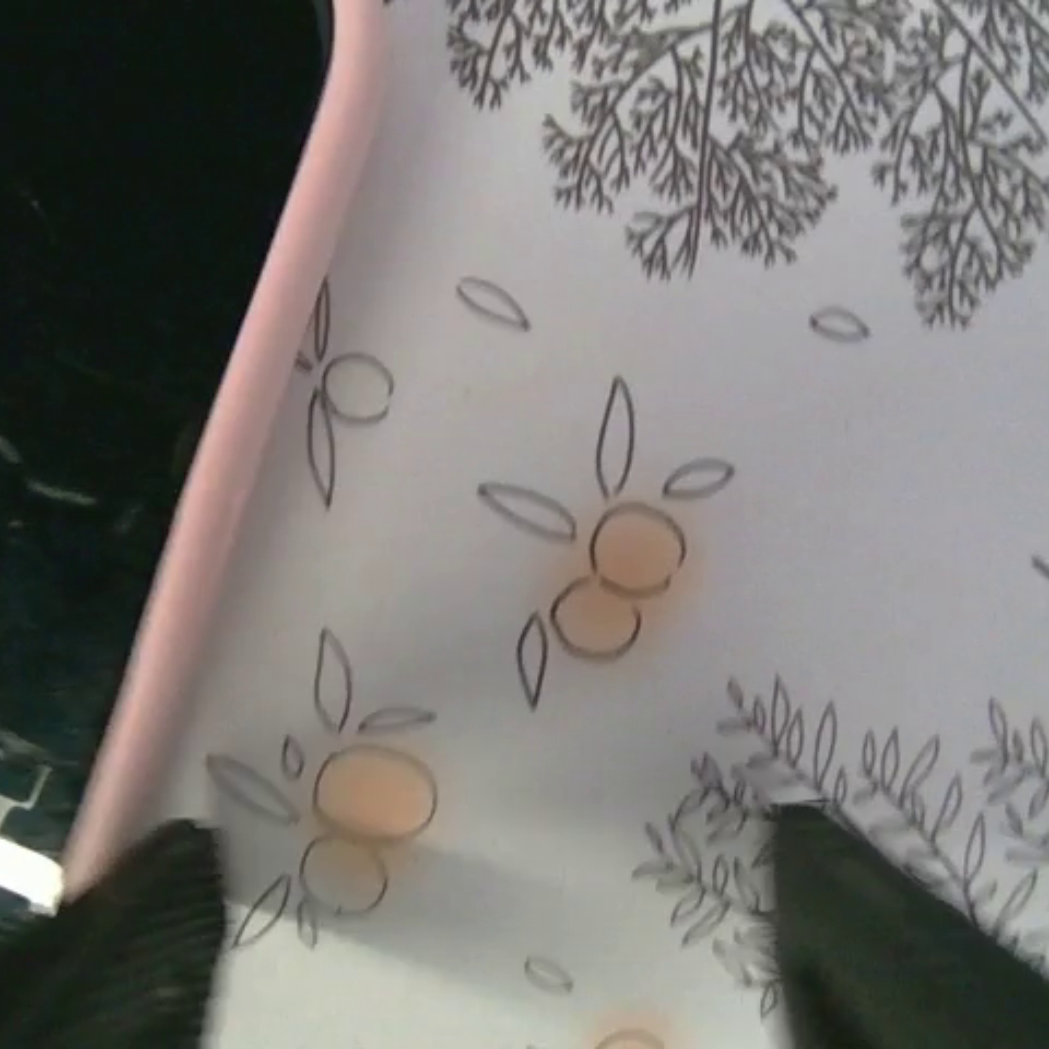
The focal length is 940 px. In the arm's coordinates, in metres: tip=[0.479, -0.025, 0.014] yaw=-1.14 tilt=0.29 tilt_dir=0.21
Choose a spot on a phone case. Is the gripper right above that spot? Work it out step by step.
Phone case: pixel (226, 464)
Where the gripper would land: (501, 848)
Offset right in the image: about -0.026 m
Offset up in the image: about 0.041 m
Image right, in the arm's axes = (cos(yaw), sin(yaw)) = (cos(-1.14), sin(-1.14)) = (0.418, -0.909)
Image up, in the arm's axes = (-sin(yaw), cos(yaw)) = (0.909, 0.418)
Move = offset right * image right + offset up * image up = -0.026 * (0.418, -0.909) + 0.041 * (0.909, 0.418) = (0.026, 0.041) m
Goal = tip + move = (0.479, -0.025) + (0.026, 0.041) = (0.505, 0.016) m
Distance to move = sqrt(0.026^2 + 0.041^2) = 0.049 m
Lined up (within 0.02 m)? 0.049 >= 0.02, so no
